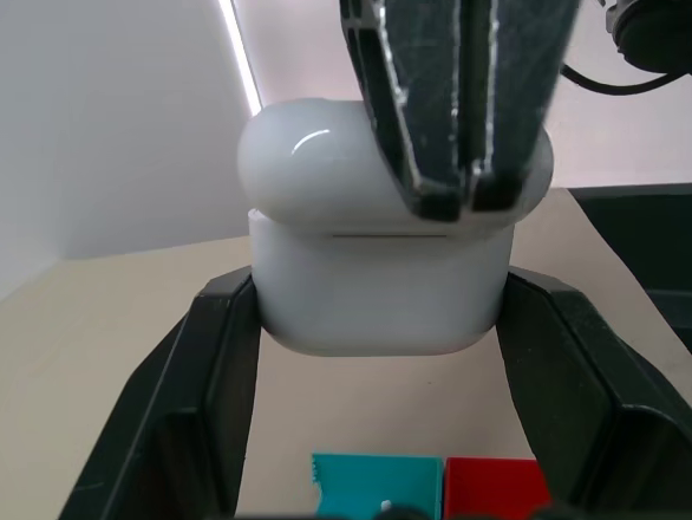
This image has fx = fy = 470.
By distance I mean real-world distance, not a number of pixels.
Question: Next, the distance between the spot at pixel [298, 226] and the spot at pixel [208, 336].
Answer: About 22 millimeters

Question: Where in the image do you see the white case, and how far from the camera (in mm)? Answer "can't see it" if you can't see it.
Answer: [380, 278], 84 millimeters

